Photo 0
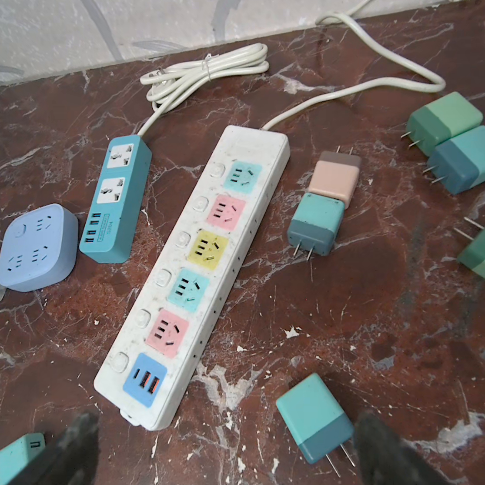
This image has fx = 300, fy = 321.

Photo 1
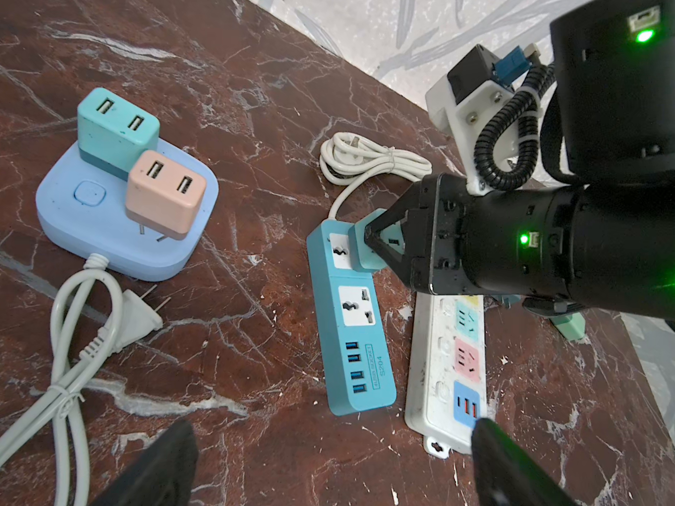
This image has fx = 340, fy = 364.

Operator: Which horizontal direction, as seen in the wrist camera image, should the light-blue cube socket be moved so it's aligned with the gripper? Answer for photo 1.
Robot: right
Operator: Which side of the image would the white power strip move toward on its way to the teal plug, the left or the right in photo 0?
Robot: right
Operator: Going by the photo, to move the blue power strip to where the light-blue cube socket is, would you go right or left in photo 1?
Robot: left
